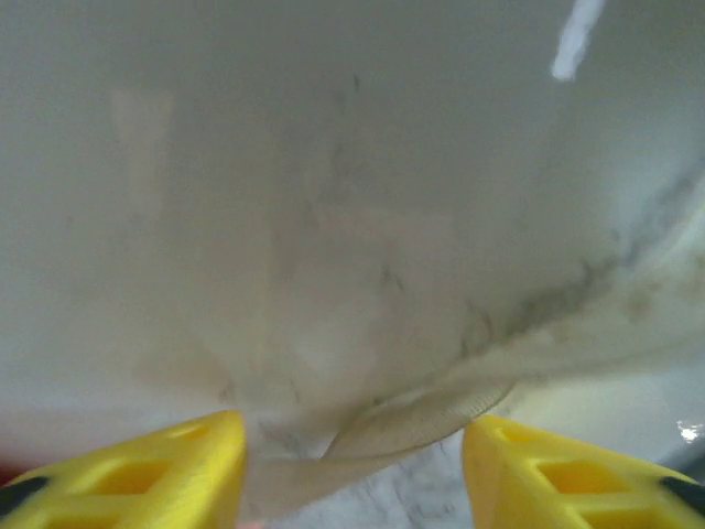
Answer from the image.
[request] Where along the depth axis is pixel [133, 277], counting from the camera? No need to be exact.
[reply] 7 centimeters
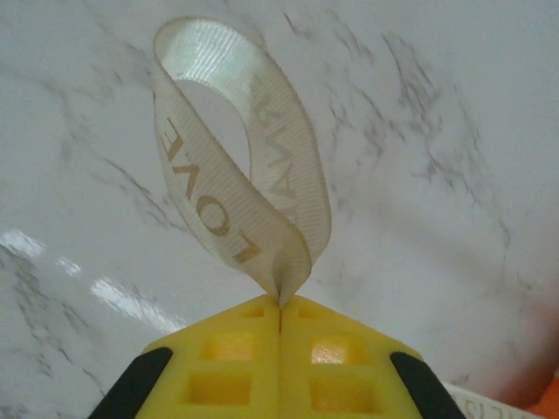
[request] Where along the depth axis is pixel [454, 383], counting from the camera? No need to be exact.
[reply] 21 centimeters
